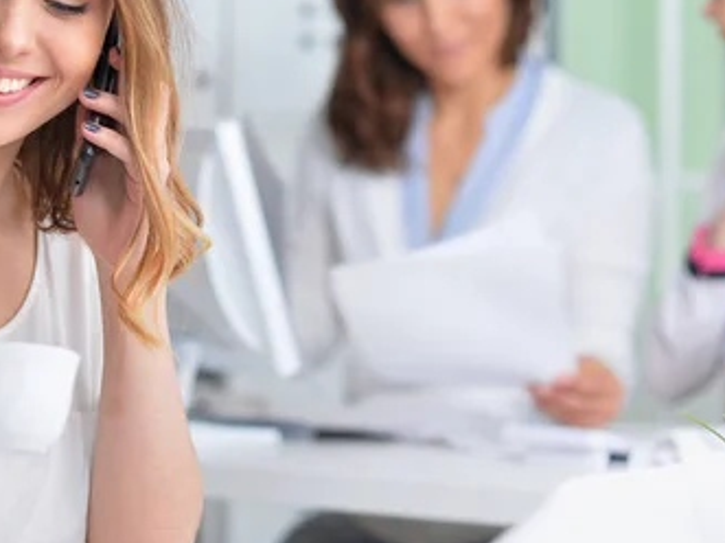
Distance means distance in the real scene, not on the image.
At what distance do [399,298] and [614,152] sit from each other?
70 centimetres

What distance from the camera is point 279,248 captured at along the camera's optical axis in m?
3.51

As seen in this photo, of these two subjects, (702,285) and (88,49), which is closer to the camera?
(88,49)

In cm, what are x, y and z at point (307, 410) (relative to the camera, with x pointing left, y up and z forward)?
(8, -20, 298)

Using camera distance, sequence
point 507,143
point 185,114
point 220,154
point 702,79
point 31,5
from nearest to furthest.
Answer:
1. point 31,5
2. point 185,114
3. point 220,154
4. point 507,143
5. point 702,79

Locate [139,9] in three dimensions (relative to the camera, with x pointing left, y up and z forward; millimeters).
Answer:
(182, 214, 1695)

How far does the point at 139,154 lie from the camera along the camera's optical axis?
5.72 ft

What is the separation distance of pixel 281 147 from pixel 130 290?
7.12 feet

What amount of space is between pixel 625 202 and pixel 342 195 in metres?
0.45

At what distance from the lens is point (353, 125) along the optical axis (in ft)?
11.0

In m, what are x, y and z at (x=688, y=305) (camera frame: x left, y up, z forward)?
(-0.50, -0.05, 3.21)

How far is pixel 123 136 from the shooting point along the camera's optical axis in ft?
5.79

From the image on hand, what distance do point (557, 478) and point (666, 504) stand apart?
121 centimetres

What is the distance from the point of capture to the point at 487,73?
336 centimetres

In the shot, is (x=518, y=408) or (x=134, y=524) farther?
(x=518, y=408)

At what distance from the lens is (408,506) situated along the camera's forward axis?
2.48 metres

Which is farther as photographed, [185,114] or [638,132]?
[638,132]

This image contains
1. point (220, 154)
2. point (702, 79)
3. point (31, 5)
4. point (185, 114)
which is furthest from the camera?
point (702, 79)

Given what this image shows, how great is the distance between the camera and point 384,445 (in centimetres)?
285

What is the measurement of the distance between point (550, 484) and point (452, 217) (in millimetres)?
912

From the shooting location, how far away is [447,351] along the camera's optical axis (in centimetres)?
291

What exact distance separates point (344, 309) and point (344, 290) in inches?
2.1

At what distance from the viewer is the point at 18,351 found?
1.30 meters
